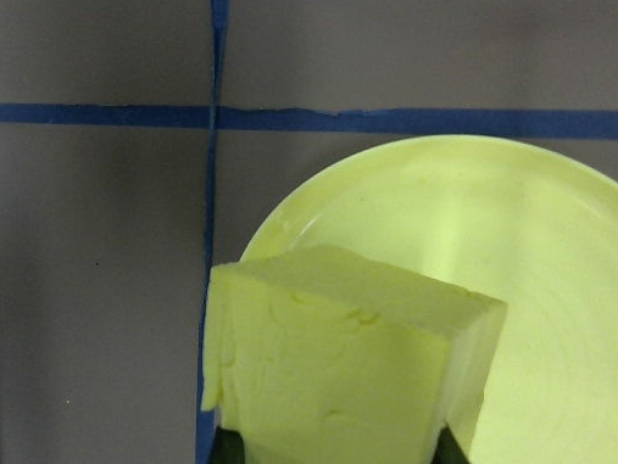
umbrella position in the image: Not found
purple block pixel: No purple block in this image
camera range to the pale yellow foam block at (349, 384): 0.126 m
